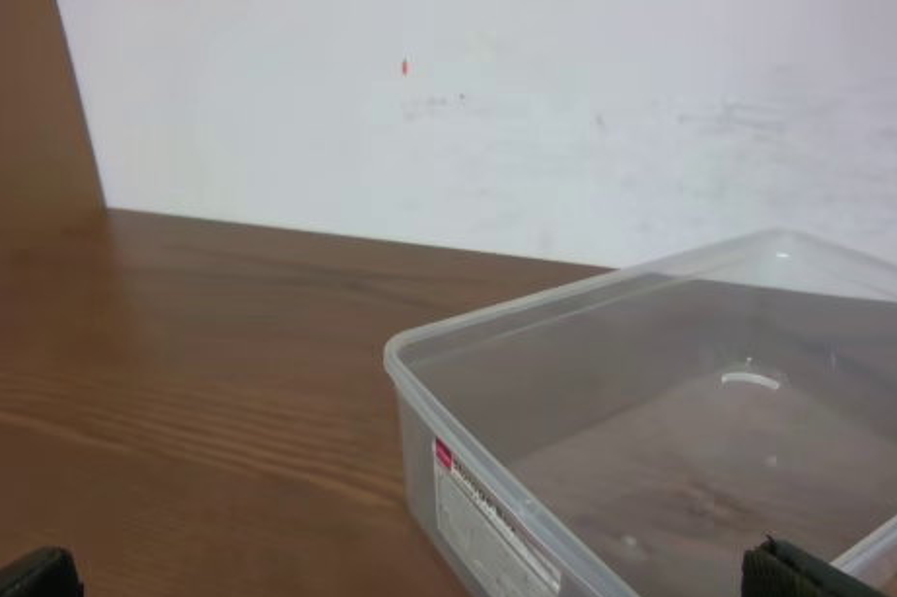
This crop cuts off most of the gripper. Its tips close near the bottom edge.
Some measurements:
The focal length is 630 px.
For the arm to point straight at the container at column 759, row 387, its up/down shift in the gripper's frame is 14.6 cm down.
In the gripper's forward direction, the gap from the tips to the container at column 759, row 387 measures 31.6 cm.
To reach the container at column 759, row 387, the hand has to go right.
